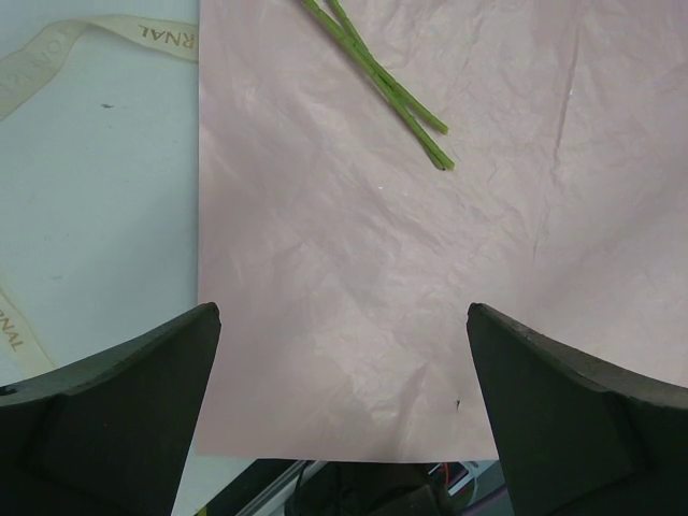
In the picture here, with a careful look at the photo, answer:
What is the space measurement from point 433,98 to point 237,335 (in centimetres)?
23.3

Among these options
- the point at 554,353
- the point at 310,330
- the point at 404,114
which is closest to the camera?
the point at 554,353

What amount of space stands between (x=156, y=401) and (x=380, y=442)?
300 millimetres

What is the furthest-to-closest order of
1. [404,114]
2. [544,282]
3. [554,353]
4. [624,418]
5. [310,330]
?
[544,282]
[310,330]
[404,114]
[554,353]
[624,418]

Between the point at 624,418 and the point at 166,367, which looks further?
the point at 166,367

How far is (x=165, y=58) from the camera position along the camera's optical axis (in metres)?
0.28

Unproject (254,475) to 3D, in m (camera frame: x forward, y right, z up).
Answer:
(0.371, -0.082, -0.187)

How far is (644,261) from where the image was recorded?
36.1 cm

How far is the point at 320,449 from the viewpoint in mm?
358

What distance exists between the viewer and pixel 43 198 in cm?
29.2

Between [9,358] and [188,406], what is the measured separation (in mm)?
291

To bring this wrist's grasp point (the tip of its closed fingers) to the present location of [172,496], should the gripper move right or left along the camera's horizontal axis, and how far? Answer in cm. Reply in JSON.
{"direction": "left", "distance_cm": 4.5}

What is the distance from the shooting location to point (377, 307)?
34.1 cm

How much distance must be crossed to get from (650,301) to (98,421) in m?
0.43

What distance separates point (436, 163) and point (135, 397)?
10.91 inches

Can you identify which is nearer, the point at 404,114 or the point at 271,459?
the point at 404,114

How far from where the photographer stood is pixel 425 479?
0.37 metres

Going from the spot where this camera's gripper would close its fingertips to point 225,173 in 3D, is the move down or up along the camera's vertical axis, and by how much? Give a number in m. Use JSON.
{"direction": "up", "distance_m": 0.082}

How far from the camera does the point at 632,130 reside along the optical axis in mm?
334

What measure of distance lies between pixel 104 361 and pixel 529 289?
338 millimetres

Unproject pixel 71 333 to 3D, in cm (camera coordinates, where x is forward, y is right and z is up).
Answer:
(31.9, -21.0, -5.3)

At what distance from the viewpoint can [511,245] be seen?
34.6 cm

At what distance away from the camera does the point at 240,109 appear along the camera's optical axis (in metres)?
0.29

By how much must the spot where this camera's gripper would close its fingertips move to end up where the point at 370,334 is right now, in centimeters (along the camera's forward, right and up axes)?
(19.5, 2.1, -4.0)

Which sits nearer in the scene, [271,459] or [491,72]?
[491,72]

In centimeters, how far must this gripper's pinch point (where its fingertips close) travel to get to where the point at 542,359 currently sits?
7.3

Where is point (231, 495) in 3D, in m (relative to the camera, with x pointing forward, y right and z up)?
(0.374, -0.103, -0.206)
